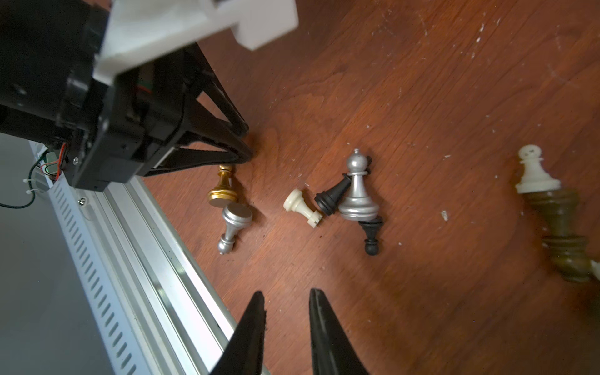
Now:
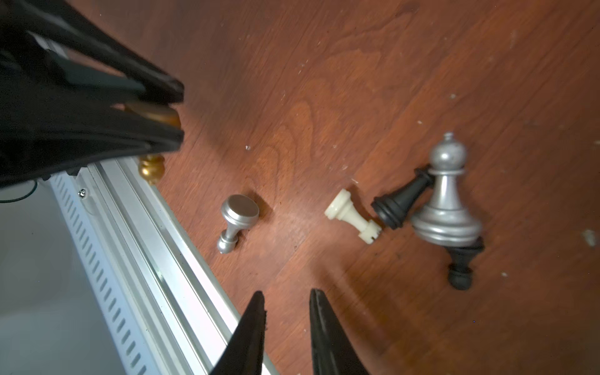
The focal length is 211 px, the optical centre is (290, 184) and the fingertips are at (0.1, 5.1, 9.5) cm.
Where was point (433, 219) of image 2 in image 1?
[350, 204]
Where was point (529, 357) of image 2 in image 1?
[415, 298]
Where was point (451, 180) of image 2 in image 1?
[359, 178]
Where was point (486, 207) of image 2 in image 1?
[388, 199]
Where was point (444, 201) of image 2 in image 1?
[356, 192]
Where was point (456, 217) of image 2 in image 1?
[363, 201]
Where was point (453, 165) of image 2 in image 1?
[359, 168]
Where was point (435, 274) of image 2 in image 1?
[359, 248]
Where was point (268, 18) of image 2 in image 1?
[249, 68]
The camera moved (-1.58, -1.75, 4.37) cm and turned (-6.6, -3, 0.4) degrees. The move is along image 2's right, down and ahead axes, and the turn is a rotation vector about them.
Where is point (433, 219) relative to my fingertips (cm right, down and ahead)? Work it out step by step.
In image 1: (350, 204)
Lens distortion: small
Corrected for the turn = (350, 204) rotated by (6.6, 3, -0.4) degrees = (362, 179)
Parallax in x = 362 − 433 = -71 px
Pixels from centre = 362 − 290 = 72 px
Depth = (focal length × move right − pixels from centre × move ahead) ÷ parallax = (211 × (-1.58) − 72 × 4.37) ÷ (-71) = (-333.38 − 314.64) ÷ (-71) = -648.02 ÷ (-71) = 9.1 cm
Right of the camera = (x − centre x) × depth ÷ focal length = (433 − 290) × 9.1 ÷ 211 = 6.2 cm
Down from the camera = (y − centre y) × depth ÷ focal length = (219 − 184) × 9.1 ÷ 211 = 1.5 cm
From the fingertips = (right, down, depth) − fingertips = (6.2, 1.5, 9.1) − (0.1, 5.1, 9.5) = (6.1, -3.6, -0.4) cm
If I closed now, would that point be between the fingertips? no
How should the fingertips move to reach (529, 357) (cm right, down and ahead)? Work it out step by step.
In image 1: (415, 298)
Lens distortion: small
Corrected for the turn = (415, 298) rotated by (6.6, 3, -0.4) degrees = (424, 270)
Parallax in x = 424 − 529 = -105 px
Pixels from centre = 424 − 290 = 134 px
Depth = (focal length × move right − pixels from centre × move ahead) ÷ parallax = (211 × (-1.58) − 134 × 4.37) ÷ (-105) = (-333.38 − 585.58) ÷ (-105) = -918.96 ÷ (-105) = 8.8 cm
Right of the camera ≈ 10.0 cm
Down from the camera ≈ 6.7 cm
From the fingertips = (right, down, depth) − fingertips = (10.0, 6.7, 8.8) − (0.1, 5.1, 9.5) = (9.9, 1.6, -0.7) cm
If I closed now, would that point be between the fingertips? no
